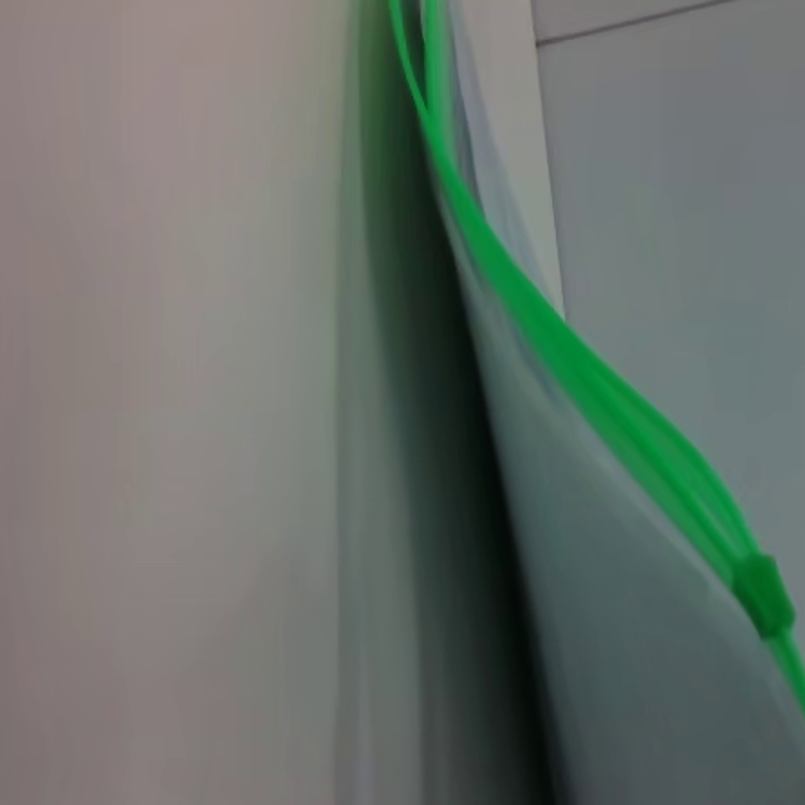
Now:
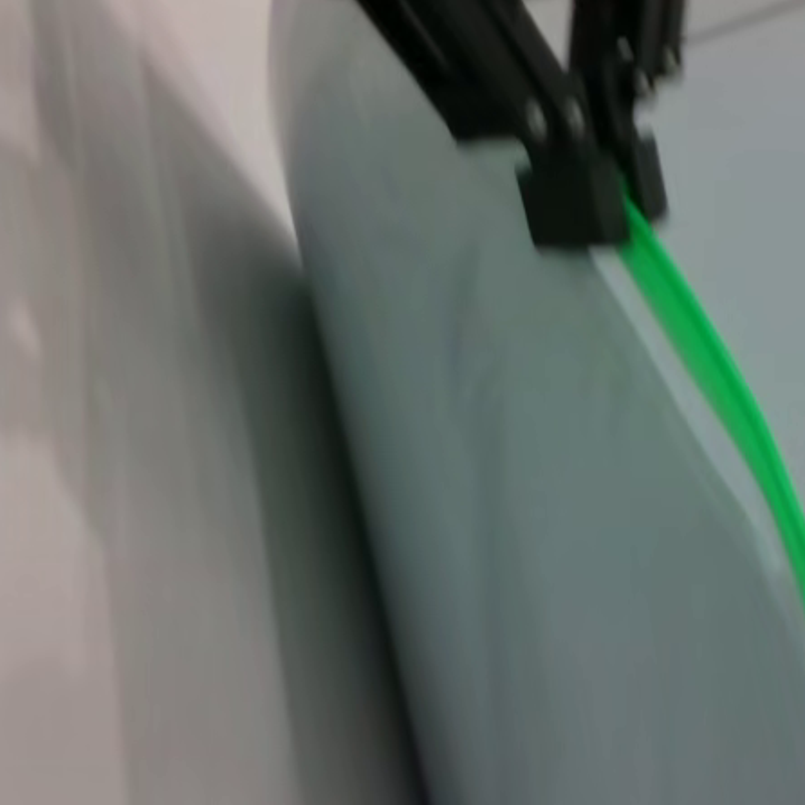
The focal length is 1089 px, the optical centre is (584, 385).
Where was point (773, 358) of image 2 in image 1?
out of view
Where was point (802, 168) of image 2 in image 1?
out of view
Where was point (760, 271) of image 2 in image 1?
out of view
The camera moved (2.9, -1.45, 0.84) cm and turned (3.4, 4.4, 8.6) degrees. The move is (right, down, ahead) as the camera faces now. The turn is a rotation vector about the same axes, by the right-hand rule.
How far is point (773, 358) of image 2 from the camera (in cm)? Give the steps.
Same point in image 1: out of view, so can't triangulate
Depth ~ 46.0 cm
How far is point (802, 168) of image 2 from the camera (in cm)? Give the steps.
Same point in image 1: out of view, so can't triangulate
Depth ~ 49.4 cm
